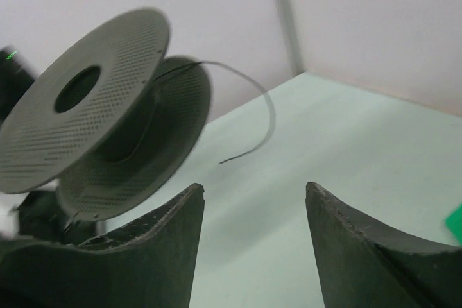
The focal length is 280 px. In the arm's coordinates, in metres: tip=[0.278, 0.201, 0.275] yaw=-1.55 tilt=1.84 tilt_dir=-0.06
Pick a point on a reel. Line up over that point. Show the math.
Reel: at (78, 122)
Spot straight below the gripper: below the picture
Gap right in the picture ~ -0.126 m
Gap up in the picture ~ 0.068 m
Picture right, in the arm's axes = (cos(yaw), sin(yaw)) = (cos(-1.55), sin(-1.55)) = (0.021, -1.000)
Picture up, in the arm's axes = (-sin(yaw), cos(yaw)) = (1.000, 0.021)
Move = gap right * picture right + gap up * picture up = -0.126 * (0.021, -1.000) + 0.068 * (1.000, 0.021) = (0.065, 0.127) m
Target = tip + move = (0.278, 0.201) + (0.065, 0.127) = (0.343, 0.328) m
Distance to move = sqrt(0.065**2 + 0.127**2) = 0.143 m
Lined up to begin with (within 0.02 m)? 0.143 >= 0.02, so no
